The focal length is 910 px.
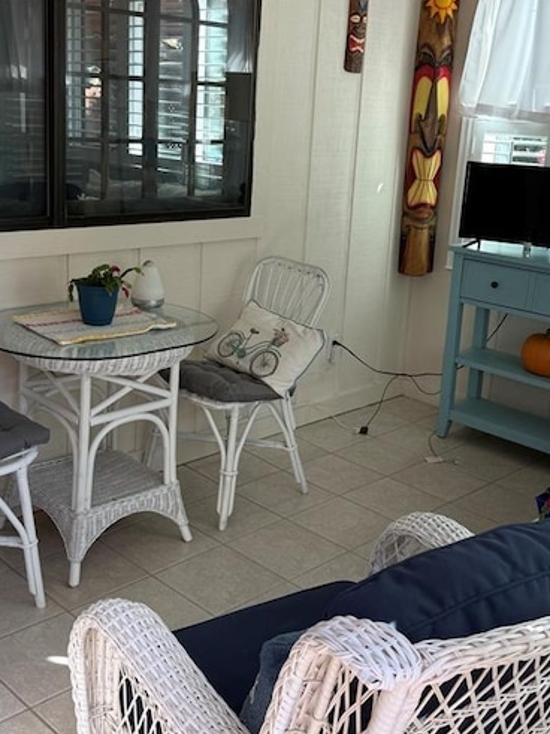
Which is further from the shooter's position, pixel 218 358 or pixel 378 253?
pixel 378 253

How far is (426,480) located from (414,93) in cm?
183

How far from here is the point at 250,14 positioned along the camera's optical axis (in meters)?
3.50

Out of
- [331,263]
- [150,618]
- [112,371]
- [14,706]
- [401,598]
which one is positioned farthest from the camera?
[331,263]

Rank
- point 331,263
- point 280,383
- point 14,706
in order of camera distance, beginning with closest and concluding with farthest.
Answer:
point 14,706
point 280,383
point 331,263

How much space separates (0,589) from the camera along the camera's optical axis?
2.73 m

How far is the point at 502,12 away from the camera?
4.02 m

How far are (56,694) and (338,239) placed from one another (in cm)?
249

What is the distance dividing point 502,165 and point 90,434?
6.98ft

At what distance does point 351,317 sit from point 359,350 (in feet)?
0.64

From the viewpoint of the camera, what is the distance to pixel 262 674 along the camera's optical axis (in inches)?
51.3

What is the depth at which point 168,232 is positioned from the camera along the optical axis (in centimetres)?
339

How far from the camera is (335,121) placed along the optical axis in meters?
3.98

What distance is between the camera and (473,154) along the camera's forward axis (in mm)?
4337

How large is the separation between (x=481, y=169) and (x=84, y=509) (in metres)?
2.22

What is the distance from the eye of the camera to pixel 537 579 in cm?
119

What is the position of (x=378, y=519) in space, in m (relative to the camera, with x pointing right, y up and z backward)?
(0.38, -0.55, -3.36)

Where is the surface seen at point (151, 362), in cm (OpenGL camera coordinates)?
(-37, 1, -272)

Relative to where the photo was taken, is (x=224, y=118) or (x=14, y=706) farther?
(x=224, y=118)

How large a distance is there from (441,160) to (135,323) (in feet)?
6.92

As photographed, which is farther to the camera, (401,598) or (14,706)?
(14,706)

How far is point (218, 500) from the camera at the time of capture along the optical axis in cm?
328

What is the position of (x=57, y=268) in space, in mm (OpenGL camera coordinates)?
(-749, 341, -3104)
